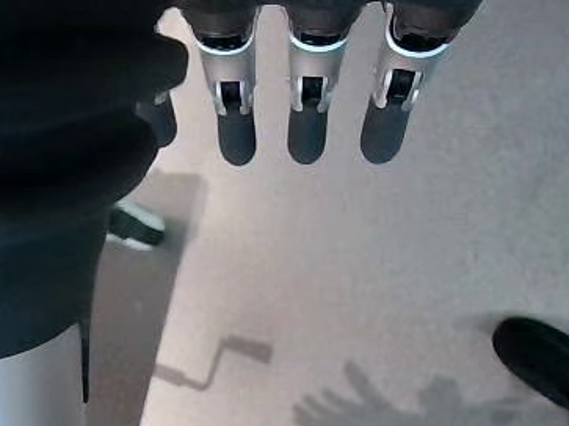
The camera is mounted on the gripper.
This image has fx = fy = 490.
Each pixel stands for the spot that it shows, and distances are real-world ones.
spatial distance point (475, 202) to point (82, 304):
22.4 inches
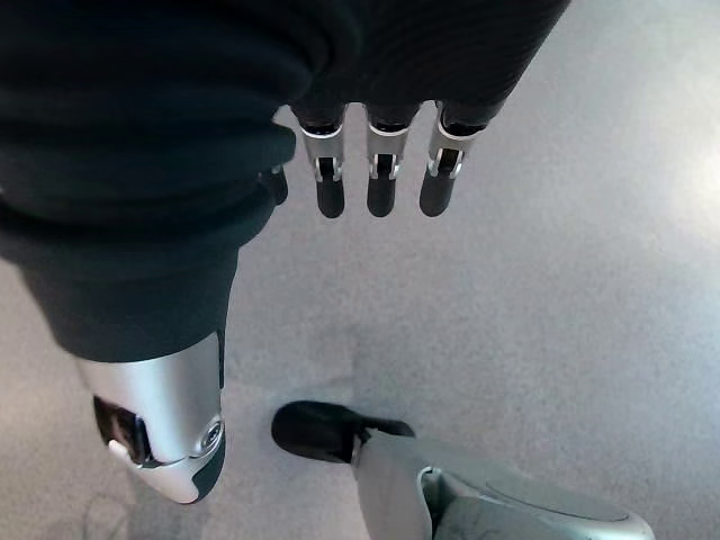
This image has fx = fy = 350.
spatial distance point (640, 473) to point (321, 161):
23.5 inches
